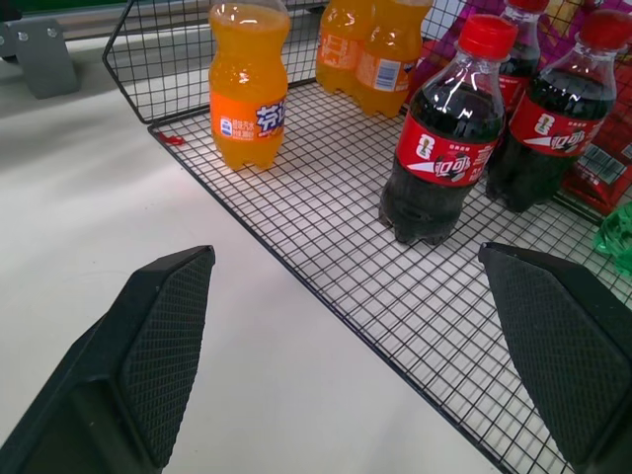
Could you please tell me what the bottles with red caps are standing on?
They are standing on a black wire mesh rack that rests on a white surface.
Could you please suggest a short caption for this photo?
Gripper facing soft drinks on wire mesh
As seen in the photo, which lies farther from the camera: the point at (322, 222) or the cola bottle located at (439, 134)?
The point at (322, 222).
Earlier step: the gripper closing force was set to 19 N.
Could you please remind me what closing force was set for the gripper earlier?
The gripper closing force was set to 19 N.
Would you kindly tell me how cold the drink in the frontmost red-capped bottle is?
I'm sorry, but the temperature of the drink can't be determined from a photo.
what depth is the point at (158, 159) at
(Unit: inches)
About 13.4 inches.
